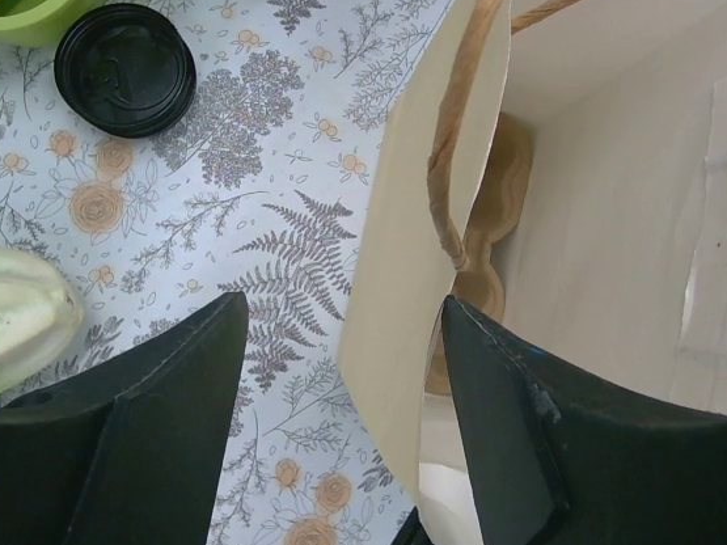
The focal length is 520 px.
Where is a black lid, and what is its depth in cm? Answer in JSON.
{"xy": [125, 68], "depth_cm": 37.2}
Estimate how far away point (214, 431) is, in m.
0.116
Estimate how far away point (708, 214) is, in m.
0.217
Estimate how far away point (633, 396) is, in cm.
7.9
